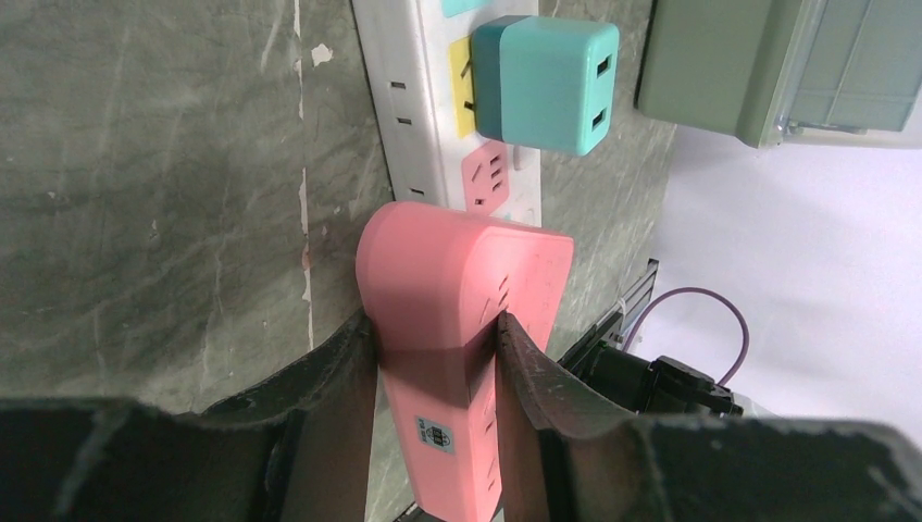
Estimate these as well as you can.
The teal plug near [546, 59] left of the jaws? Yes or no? no
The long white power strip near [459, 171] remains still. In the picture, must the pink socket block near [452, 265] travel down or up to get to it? up
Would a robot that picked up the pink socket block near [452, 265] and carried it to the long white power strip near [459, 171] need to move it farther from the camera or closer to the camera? farther
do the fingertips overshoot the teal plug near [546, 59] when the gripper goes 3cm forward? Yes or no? no
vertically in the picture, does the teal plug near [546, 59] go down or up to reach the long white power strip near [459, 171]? down
